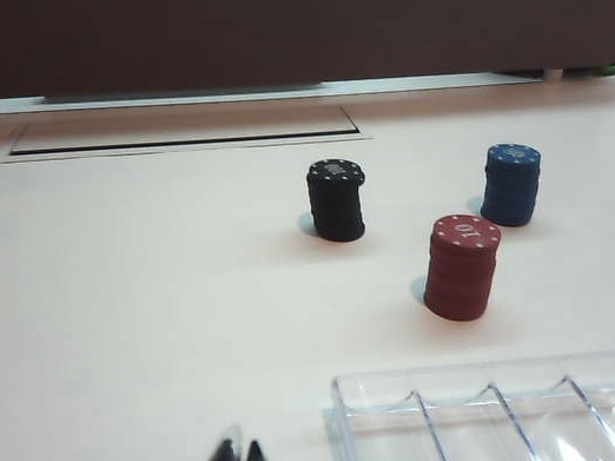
Query: which of the spot at pixel [157, 177] and the recessed panel seen at [182, 127] does the camera see from farther away
Return JSON.
Result: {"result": "recessed panel seen at [182, 127]"}
Query: Quick one: depth of the spot at pixel [259, 155]? Measure in centimetres. Roughly is fine. Return JSON.
Result: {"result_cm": 56}
Query: What's the distance from my viewpoint to the spot at pixel [556, 399]? Measure in centimetres. Roughly is fine. Return JSON.
Result: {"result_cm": 28}
